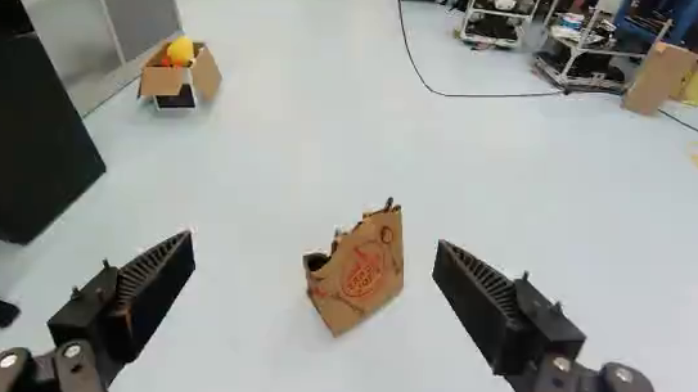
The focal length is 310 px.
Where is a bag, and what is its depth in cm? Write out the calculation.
Pixel: (350, 283)
Opposite edges: (312, 301), (401, 241)
Size in the image = √((401 - 312)² + (301 - 241)²) = 107 px
Physical size ≈ 32.7 cm
Distance from the camera = focal length × physical size / size in the image = 310 × 32.7 / 107 = 94.7 cm
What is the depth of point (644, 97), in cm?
203.1
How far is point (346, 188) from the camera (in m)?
1.427
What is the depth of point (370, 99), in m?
2.081
